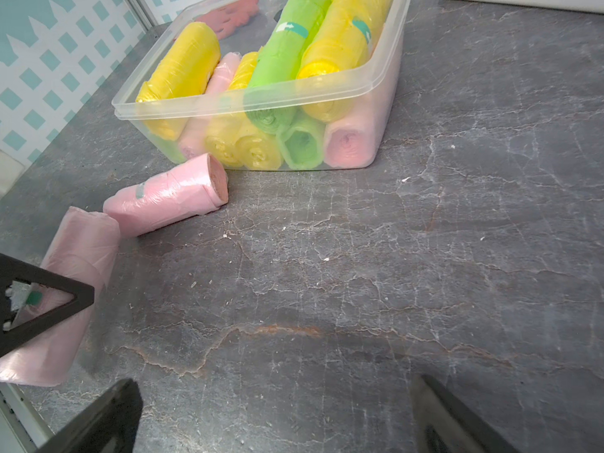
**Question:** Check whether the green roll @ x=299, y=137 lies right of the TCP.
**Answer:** Yes

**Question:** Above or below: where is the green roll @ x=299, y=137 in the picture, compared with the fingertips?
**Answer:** Above

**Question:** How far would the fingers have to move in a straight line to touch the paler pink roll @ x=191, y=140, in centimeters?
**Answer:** Roughly 28.1 centimeters

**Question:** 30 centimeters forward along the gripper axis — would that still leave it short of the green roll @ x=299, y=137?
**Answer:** No

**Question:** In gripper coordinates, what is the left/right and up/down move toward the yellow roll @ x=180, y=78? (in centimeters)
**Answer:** 10.7 centimeters left, then 10.1 centimeters up

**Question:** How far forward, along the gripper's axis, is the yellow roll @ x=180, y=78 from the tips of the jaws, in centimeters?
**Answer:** Roughly 29.5 centimeters

